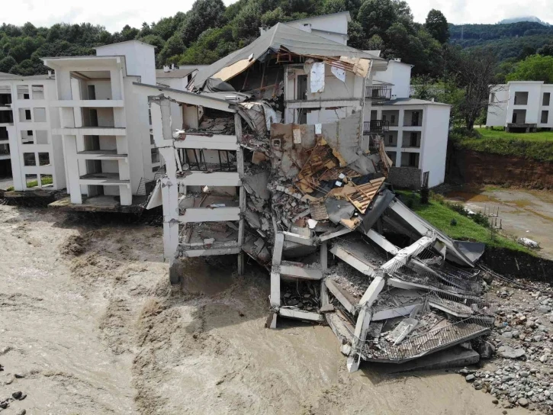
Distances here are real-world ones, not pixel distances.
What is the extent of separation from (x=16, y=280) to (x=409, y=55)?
51.5 m

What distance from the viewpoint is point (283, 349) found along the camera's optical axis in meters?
15.4

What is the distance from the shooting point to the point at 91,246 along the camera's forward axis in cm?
2545

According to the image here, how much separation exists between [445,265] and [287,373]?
8.49m

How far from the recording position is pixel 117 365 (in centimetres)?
1455

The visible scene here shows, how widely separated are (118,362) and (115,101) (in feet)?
59.2

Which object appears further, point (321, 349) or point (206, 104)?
point (206, 104)

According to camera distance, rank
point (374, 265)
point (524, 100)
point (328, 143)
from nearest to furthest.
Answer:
point (374, 265) < point (328, 143) < point (524, 100)

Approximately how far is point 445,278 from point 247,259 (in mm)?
9543

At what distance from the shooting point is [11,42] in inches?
2679

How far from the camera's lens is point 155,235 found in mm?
26975

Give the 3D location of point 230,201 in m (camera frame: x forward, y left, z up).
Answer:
(22.16, 2.33, 0.33)

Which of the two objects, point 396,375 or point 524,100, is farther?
point 524,100

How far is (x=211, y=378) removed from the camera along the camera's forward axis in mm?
13900

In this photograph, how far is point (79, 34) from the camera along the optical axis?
73.3 meters

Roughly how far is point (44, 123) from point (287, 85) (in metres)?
20.5

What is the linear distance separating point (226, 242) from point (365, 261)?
7.19 meters

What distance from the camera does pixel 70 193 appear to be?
28449mm

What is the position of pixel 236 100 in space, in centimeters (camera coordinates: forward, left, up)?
(1991, 185, 490)

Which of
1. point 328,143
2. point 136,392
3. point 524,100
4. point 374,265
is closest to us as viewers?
point 136,392

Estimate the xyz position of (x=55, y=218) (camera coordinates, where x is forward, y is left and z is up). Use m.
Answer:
(30.03, 15.26, -0.76)

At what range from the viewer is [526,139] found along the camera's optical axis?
1493 inches

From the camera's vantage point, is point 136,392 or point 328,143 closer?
point 136,392
